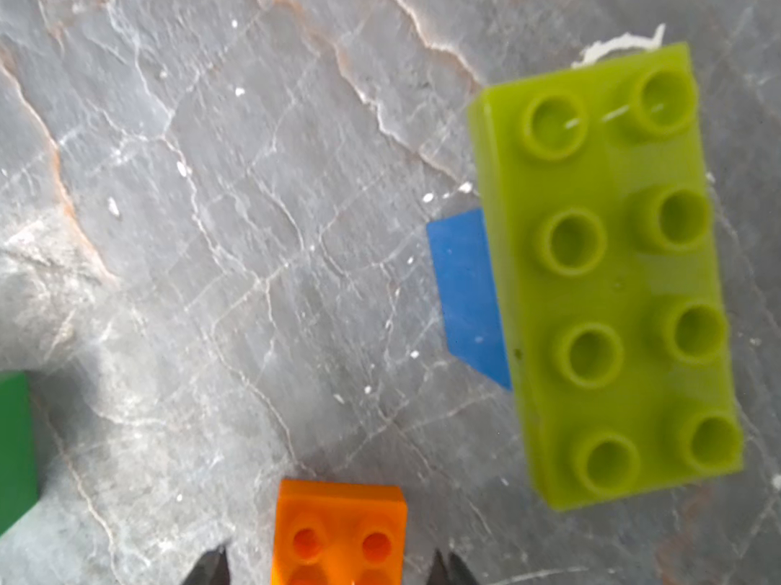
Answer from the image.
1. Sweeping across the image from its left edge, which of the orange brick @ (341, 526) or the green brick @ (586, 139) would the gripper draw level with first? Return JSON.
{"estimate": "the orange brick"}
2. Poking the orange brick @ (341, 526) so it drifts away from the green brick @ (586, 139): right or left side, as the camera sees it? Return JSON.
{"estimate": "right"}
